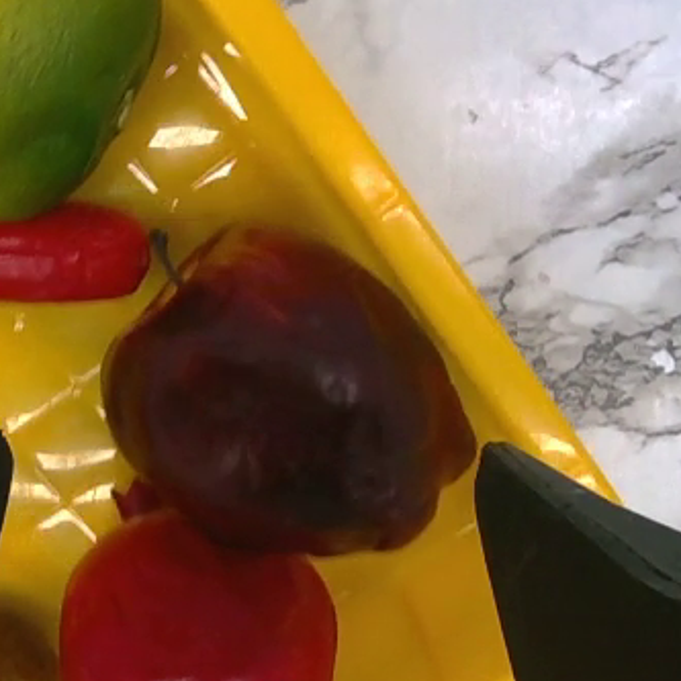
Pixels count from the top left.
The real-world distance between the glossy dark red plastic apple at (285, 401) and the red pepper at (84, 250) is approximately 69 mm.
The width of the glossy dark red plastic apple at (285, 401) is 80 mm.
